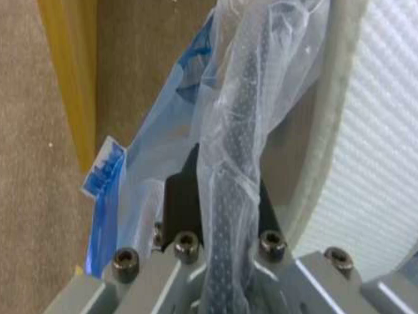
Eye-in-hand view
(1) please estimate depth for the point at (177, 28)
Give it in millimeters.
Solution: 690mm, roughly.
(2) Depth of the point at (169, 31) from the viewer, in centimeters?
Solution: I'd estimate 68.2cm.
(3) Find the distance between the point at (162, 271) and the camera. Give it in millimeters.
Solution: That's 85mm.
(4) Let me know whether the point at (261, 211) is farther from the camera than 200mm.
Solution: No
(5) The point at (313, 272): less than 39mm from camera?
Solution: No
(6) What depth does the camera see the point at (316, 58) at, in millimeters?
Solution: The depth is 138mm.
